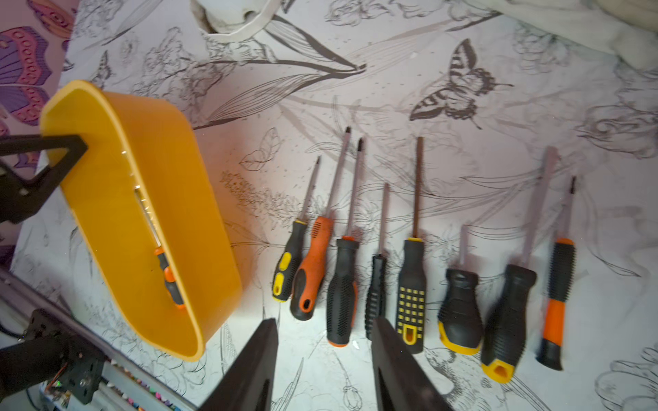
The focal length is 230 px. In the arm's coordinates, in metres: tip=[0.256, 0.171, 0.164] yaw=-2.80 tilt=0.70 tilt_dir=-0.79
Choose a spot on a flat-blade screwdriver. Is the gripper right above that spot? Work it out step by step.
Flat-blade screwdriver: pixel (341, 291)
Spot straight below the gripper: (372, 280)
Error right in the picture: about -0.028 m
Error up in the picture: about -0.010 m
Picture right, in the arm's axes = (cos(yaw), sin(yaw)) = (cos(-2.80), sin(-2.80)) = (-0.942, -0.335)
Picture up, in the arm's axes = (-sin(yaw), cos(yaw)) = (0.335, -0.942)
Move = error right * picture right + error up * picture up = -0.028 * (-0.942, -0.335) + (-0.010) * (0.335, -0.942) = (0.023, 0.019) m
New position = tip + move = (0.256, 0.171) + (0.023, 0.019) = (0.279, 0.190) m
Length of the move = sqrt(0.023^2 + 0.019^2) = 0.030 m
Lined up (within 0.02 m)? 0.030 >= 0.02, so no
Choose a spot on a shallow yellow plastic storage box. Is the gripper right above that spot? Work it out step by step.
Shallow yellow plastic storage box: pixel (135, 132)
Spot straight below the gripper: (372, 280)
Error right in the picture: about -0.153 m
Error up in the picture: about 0.107 m
Picture right, in the arm's axes = (cos(yaw), sin(yaw)) = (cos(-2.80), sin(-2.80)) = (-0.942, -0.335)
Picture up, in the arm's axes = (-sin(yaw), cos(yaw)) = (0.335, -0.942)
Move = error right * picture right + error up * picture up = -0.153 * (-0.942, -0.335) + 0.107 * (0.335, -0.942) = (0.180, -0.050) m
New position = tip + move = (0.256, 0.171) + (0.180, -0.050) = (0.436, 0.121) m
Length of the move = sqrt(0.180^2 + (-0.050)^2) = 0.187 m
Lined up (within 0.02 m)? 0.187 >= 0.02, so no
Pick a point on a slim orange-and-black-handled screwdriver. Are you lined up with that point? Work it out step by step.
Slim orange-and-black-handled screwdriver: pixel (563, 260)
Spot straight below the gripper: (372, 280)
Error right in the picture: about 0.151 m
Error up in the picture: about 0.022 m
Picture right, in the arm's axes = (cos(yaw), sin(yaw)) = (cos(-2.80), sin(-2.80)) = (-0.942, -0.335)
Picture up, in the arm's axes = (-sin(yaw), cos(yaw)) = (0.335, -0.942)
Move = error right * picture right + error up * picture up = 0.151 * (-0.942, -0.335) + 0.022 * (0.335, -0.942) = (-0.135, -0.071) m
New position = tip + move = (0.256, 0.171) + (-0.135, -0.071) = (0.121, 0.100) m
Length of the move = sqrt((-0.135)^2 + (-0.071)^2) = 0.153 m
Lined up (within 0.02 m)? 0.153 >= 0.02, so no
